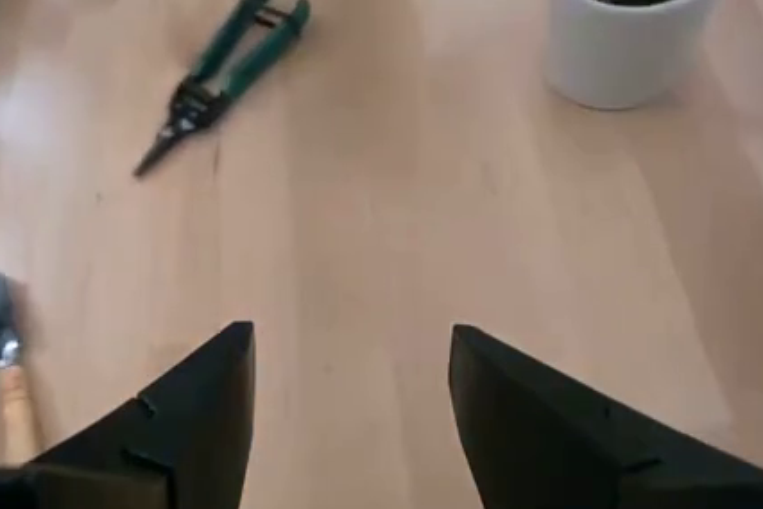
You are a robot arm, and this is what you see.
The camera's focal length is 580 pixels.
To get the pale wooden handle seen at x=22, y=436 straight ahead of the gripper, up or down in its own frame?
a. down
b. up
a.

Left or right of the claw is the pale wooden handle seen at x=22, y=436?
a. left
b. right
a.

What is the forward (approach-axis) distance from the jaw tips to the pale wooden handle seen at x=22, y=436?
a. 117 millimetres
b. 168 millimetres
b.

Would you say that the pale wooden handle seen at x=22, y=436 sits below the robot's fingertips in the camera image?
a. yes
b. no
a.

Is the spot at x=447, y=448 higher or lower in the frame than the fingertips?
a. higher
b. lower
b.

